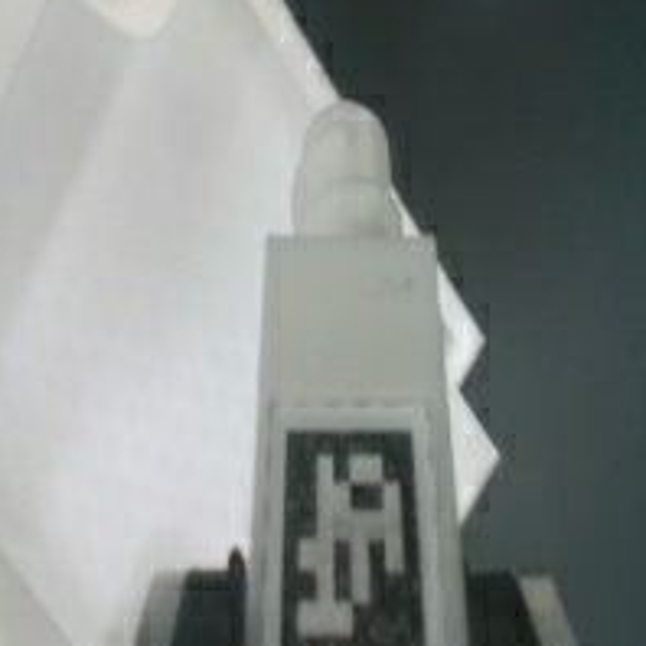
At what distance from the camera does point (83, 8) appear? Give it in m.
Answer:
0.187
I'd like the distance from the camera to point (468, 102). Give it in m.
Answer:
0.200
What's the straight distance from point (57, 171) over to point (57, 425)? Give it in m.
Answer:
0.056
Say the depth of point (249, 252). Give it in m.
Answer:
0.200
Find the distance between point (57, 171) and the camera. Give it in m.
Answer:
0.192
